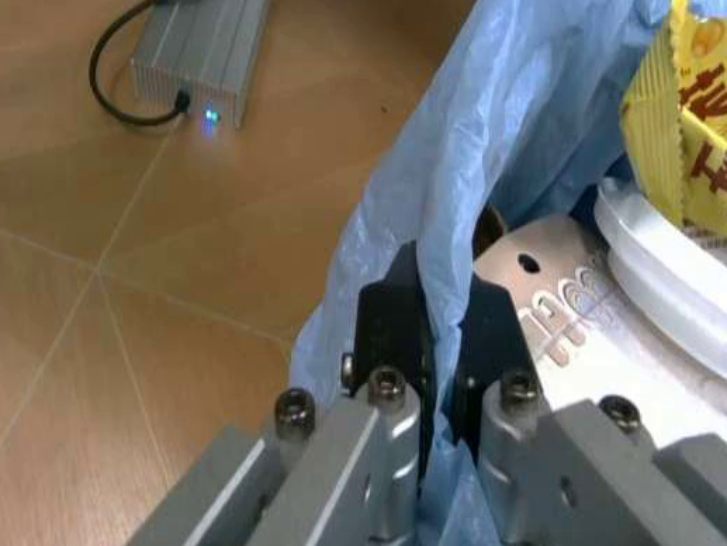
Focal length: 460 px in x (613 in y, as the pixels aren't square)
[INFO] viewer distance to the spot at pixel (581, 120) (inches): 5.4
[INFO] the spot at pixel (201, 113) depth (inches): 23.8
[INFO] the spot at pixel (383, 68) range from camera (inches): 30.0
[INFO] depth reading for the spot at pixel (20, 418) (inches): 16.3
